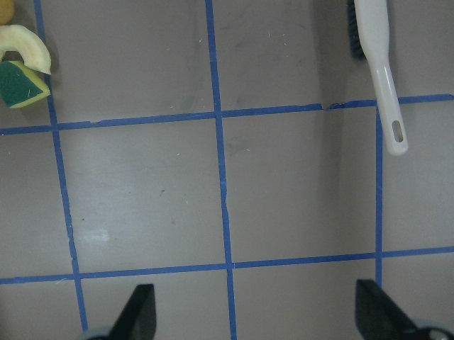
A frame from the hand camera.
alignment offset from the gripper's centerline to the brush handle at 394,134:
19.2 centimetres right and 7.7 centimetres up.
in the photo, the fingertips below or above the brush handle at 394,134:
Below.
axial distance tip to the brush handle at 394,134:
26.0 centimetres.
